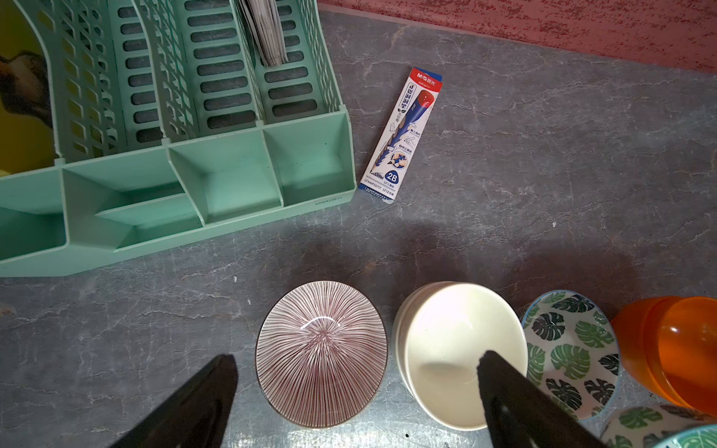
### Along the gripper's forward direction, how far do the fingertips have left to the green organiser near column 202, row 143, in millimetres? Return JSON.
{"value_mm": 168}

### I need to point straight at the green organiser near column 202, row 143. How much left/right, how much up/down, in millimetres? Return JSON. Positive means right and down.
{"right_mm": -137, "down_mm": -45}

